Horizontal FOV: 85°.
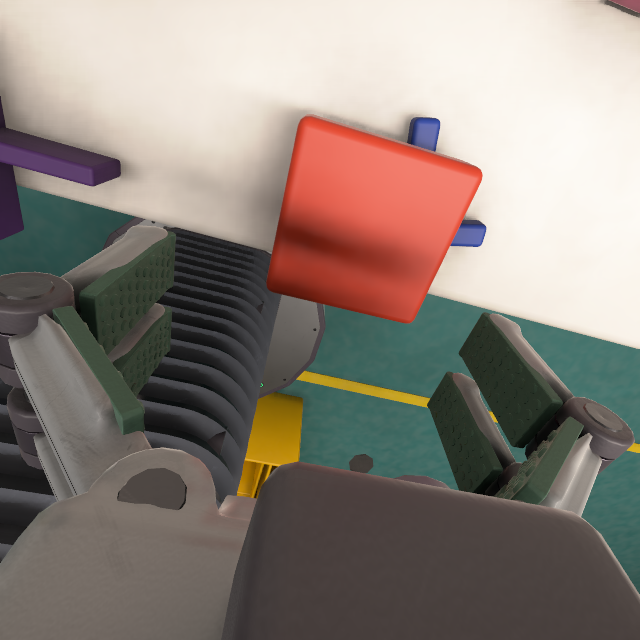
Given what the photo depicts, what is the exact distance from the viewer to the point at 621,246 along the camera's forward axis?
224 mm

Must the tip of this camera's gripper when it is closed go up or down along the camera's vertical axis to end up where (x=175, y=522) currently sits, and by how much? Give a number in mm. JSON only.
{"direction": "down", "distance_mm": 20}

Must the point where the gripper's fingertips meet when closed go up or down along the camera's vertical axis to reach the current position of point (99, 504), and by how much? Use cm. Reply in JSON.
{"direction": "down", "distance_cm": 1.8}

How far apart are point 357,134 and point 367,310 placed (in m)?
0.090

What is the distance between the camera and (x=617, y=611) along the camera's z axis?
0.083ft

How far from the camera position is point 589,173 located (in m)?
0.201

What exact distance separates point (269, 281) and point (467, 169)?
112 millimetres

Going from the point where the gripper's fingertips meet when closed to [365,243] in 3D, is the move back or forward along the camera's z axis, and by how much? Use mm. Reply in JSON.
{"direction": "forward", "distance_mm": 43}

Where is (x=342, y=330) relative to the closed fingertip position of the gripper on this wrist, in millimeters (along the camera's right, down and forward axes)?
(79, 33, 1089)

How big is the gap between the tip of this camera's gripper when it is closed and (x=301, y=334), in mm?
787

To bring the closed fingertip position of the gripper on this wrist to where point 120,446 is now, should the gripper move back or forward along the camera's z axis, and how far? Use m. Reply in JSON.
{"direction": "back", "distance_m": 0.081}

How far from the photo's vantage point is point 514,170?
0.200 metres

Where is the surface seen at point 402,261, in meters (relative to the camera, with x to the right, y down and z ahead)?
(0.044, -0.031, 0.184)

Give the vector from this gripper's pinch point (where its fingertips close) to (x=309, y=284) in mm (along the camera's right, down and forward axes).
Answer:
(-6, -24, 55)

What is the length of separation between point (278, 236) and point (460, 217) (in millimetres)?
91

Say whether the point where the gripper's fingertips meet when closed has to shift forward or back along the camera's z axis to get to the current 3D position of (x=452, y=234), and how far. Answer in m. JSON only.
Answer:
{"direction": "forward", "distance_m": 0.040}

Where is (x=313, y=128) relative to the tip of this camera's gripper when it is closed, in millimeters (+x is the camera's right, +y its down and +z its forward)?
(-3, -87, 15)

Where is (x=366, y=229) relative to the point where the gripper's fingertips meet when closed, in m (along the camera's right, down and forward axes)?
(0.023, -0.050, 0.039)

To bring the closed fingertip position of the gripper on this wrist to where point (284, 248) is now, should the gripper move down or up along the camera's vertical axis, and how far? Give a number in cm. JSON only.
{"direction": "up", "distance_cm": 4.1}

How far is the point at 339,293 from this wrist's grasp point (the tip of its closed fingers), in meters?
0.062
